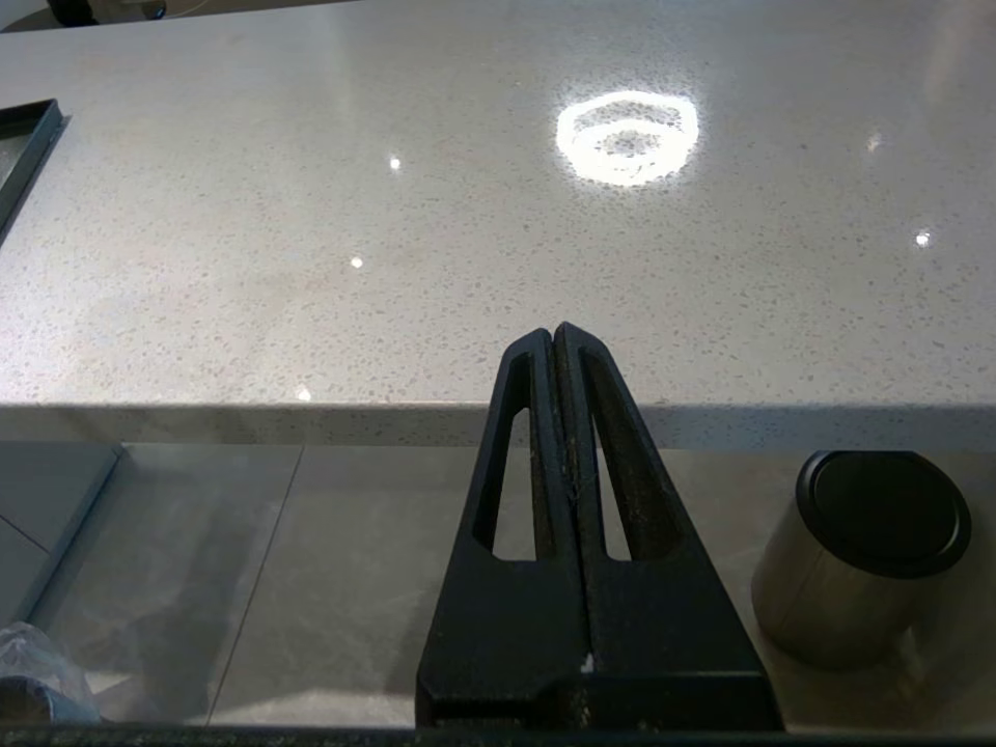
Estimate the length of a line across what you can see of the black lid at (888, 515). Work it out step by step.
Actual span ≈ 19.8 cm
Edges: (801, 515), (968, 515)
Span in pixels = 968 - 801 = 167 px
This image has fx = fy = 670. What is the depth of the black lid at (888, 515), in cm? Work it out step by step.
Depth = focal length * actual span / span in pixels = 670 * 19.8 / 167 = 79.4 cm
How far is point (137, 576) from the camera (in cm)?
120.1
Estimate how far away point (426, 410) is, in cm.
33.9
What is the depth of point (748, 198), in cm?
42.4
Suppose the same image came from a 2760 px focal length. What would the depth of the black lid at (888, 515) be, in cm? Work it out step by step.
Depth = focal length * actual span / span in pixels = 2760 * 19.8 / 167 = 327.2 cm
